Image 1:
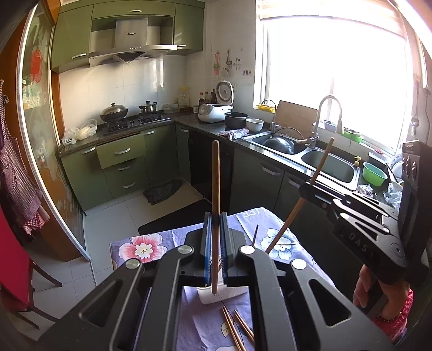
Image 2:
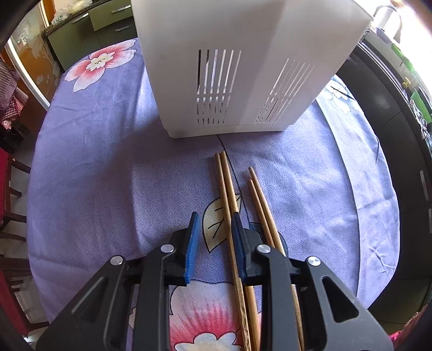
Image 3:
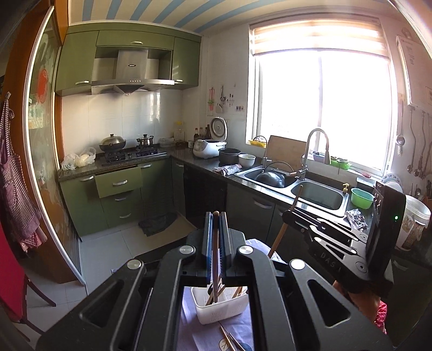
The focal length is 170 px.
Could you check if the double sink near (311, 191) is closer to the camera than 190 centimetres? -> yes
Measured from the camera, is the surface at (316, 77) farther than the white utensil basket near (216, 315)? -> yes
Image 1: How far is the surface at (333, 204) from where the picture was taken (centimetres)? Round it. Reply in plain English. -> I'd say 12 centimetres.
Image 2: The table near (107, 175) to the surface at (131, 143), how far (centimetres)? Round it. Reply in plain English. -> Estimated: 4 centimetres.
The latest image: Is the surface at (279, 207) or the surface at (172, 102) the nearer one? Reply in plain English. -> It looks like the surface at (279, 207) is nearer.
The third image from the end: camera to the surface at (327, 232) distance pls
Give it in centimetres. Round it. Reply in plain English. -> Looks like 70 centimetres.
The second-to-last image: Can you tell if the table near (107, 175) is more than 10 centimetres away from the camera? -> yes
